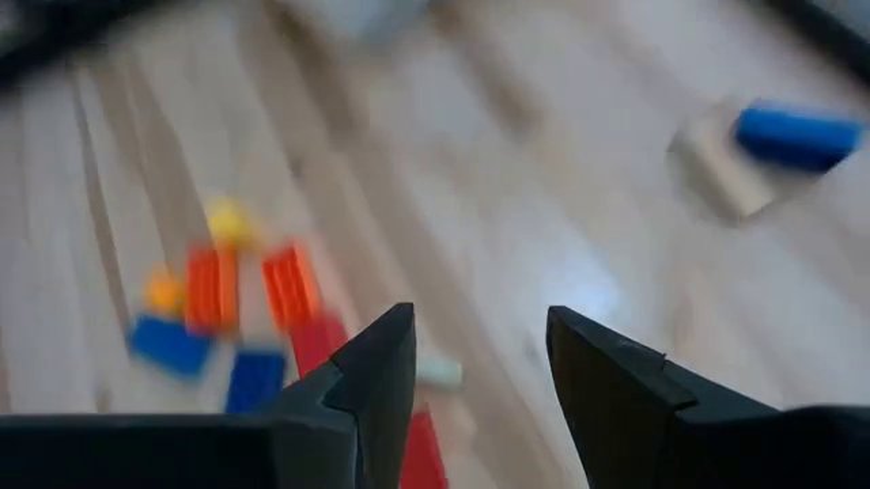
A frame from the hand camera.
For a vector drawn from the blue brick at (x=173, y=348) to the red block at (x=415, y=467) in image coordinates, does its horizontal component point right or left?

right

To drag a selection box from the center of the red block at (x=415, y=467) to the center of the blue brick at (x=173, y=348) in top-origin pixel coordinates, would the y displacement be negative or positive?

negative

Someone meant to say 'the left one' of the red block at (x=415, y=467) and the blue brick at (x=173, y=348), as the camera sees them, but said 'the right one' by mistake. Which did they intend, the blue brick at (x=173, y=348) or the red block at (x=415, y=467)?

the blue brick

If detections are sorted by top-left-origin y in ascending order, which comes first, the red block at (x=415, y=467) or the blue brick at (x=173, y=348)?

the blue brick

